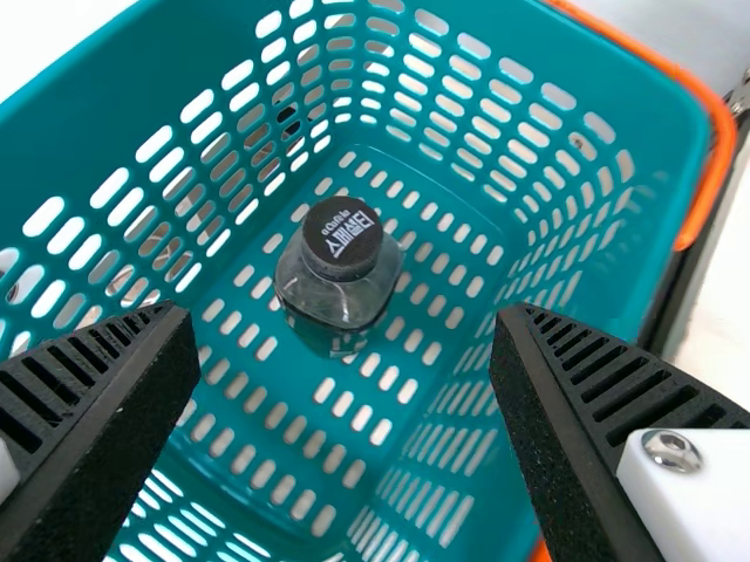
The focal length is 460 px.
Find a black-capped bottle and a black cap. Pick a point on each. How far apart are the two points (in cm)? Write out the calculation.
Black-capped bottle: at (340, 264), depth ≈ 21.2 cm
Black cap: at (342, 231), depth ≈ 21.8 cm
Offset in the image plane ≈ 1.6 cm
Depth offset = 21.8 − 21.2 = 0.6 cm
Straight-line distance = √(offset in the image plane² + depth offset²) = √(1.6² + 0.6²) = 1.7 cm
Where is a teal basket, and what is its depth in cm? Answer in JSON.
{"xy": [527, 157], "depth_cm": 35.4}
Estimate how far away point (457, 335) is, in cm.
38.1
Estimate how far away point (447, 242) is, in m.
0.41
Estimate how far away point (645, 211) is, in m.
0.22
